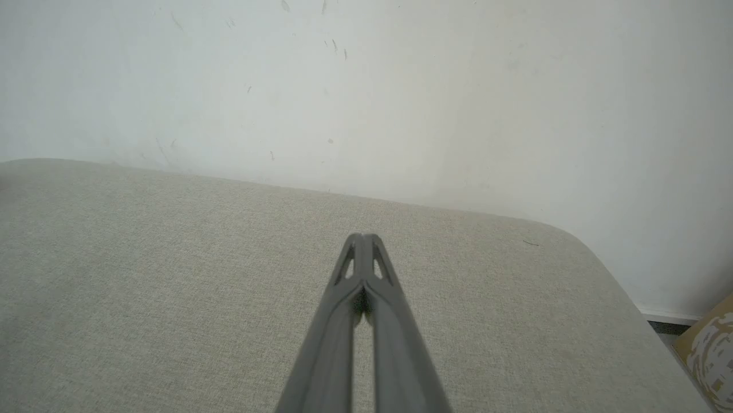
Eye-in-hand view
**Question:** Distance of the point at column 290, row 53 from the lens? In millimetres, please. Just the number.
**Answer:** 465

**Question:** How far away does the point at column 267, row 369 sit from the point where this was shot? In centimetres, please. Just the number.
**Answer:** 21.0

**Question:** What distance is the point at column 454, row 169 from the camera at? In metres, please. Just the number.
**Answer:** 0.531

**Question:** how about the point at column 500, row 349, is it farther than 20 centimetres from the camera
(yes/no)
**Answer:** yes

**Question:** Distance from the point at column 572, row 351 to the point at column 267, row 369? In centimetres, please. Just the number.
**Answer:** 26.1

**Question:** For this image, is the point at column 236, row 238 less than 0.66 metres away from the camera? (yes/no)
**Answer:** yes

